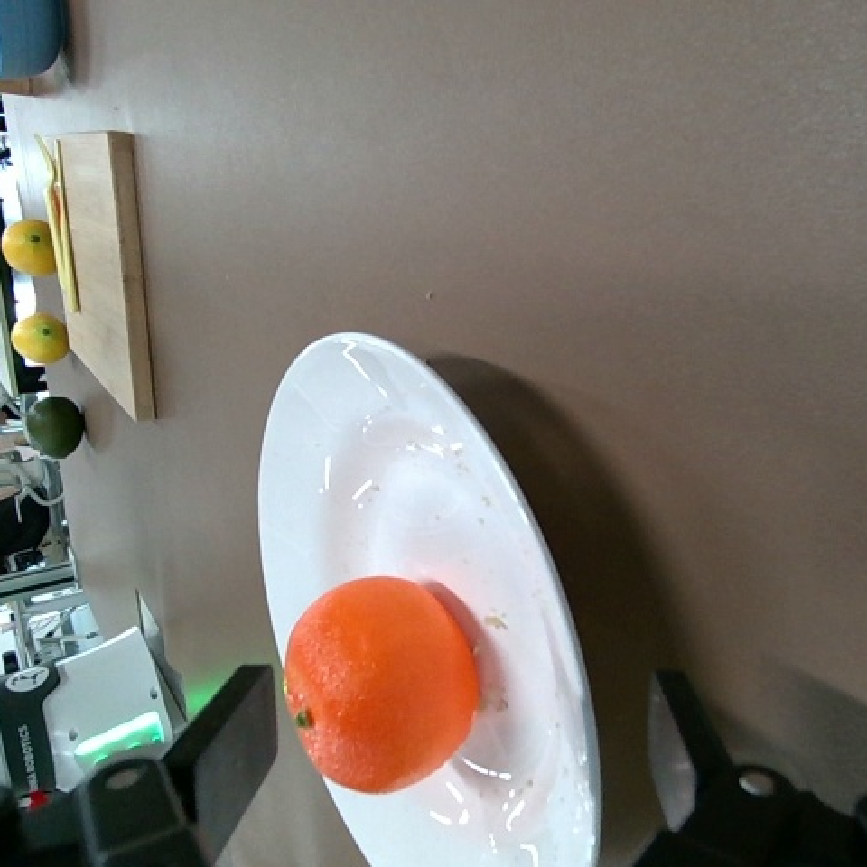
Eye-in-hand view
(1) How far away from the viewer does the plate at x=387, y=479 sit (cm)?
Solution: about 28.2 centimeters
(2) At what distance from the camera does the orange at x=378, y=660 appear (cm)?
Solution: about 22.9 centimeters
(3) Tell me how wide the orange at x=378, y=660 is. Use cm.
Solution: about 6.3 centimeters
